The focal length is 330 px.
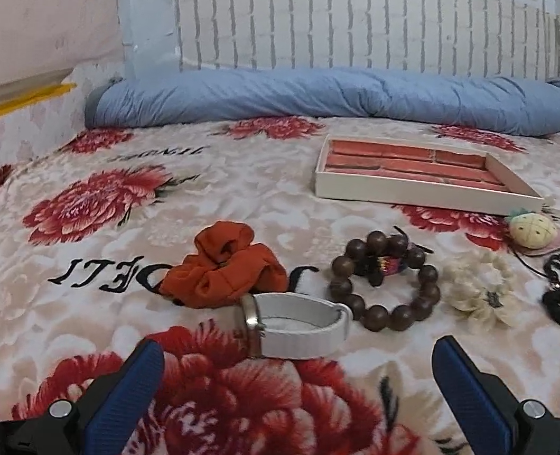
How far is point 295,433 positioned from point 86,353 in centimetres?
16.2

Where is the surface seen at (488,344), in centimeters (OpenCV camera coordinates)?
(15.3, 8.4, 19.3)

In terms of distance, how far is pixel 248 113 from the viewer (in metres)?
0.949

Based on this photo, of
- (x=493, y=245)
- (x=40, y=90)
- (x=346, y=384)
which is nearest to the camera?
(x=346, y=384)

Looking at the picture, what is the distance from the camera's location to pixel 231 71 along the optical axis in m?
1.043

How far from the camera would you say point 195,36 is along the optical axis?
1.223 metres

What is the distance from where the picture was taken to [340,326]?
19.8 cm

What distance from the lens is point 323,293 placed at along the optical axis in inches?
10.37

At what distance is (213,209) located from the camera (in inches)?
15.92

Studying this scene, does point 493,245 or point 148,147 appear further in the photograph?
point 148,147

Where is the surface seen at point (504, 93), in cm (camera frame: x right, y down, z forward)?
(77.6, -48.8, 87.7)

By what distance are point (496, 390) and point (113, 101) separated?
1.205 metres

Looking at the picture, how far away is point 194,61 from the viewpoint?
4.206ft

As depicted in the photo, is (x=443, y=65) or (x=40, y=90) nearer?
(x=40, y=90)

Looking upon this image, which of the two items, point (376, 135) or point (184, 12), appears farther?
point (184, 12)

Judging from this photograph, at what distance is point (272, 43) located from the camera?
4.049 feet

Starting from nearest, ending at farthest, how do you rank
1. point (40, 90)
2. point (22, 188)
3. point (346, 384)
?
point (346, 384)
point (22, 188)
point (40, 90)

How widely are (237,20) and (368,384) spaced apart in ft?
4.687

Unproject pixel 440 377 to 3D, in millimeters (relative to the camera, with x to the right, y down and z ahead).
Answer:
(56, 51, 95)

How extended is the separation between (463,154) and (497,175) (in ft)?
0.288

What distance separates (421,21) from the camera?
1117 mm

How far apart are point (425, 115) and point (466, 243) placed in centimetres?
73.4

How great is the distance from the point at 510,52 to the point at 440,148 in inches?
45.98
